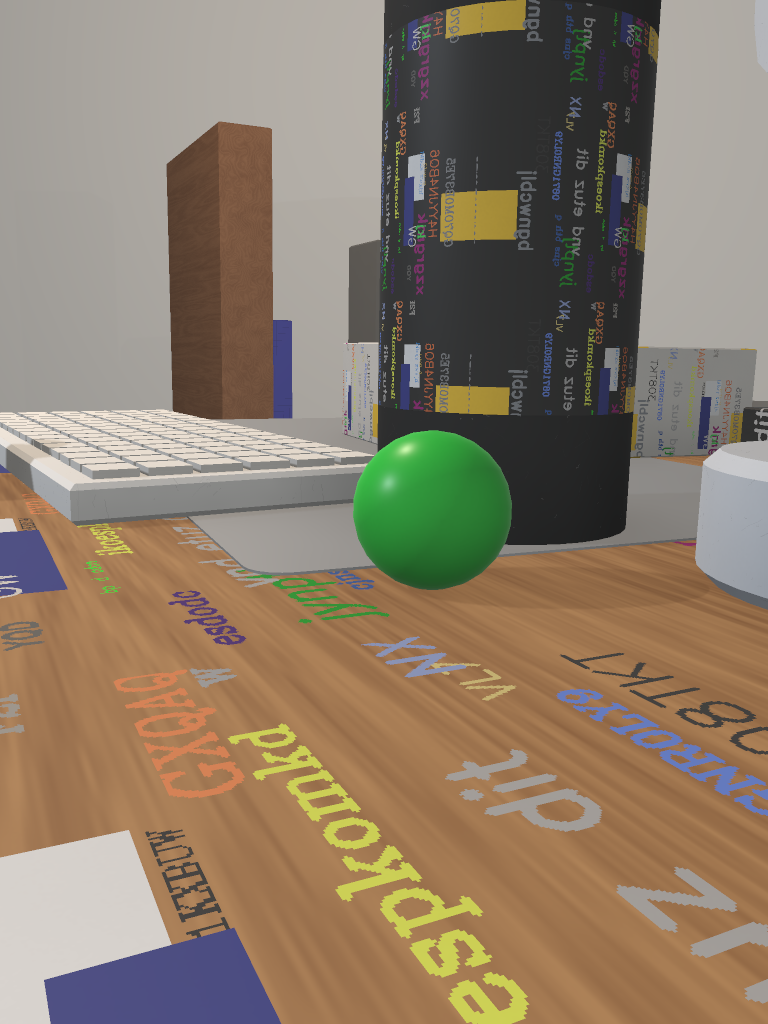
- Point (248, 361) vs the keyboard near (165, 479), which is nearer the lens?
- the keyboard near (165, 479)
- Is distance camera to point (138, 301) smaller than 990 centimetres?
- yep
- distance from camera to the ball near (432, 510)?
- 20.2 centimetres
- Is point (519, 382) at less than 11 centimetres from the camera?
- nope
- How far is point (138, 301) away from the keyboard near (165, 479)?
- 403.8 centimetres
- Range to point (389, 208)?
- 28.2 centimetres
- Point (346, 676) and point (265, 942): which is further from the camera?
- point (346, 676)
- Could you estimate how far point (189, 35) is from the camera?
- 381.3 centimetres
